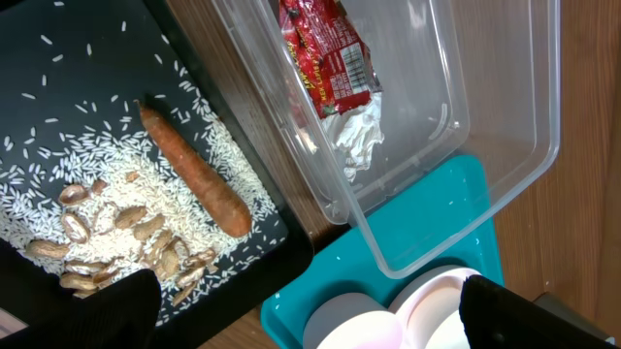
fingertip distance (the carrot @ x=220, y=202) - 6 inches.
the black tray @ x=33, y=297 side relative to gripper (left/right) - Left.
fingers to the black tray forward along the gripper's pointing direction - 4 inches.
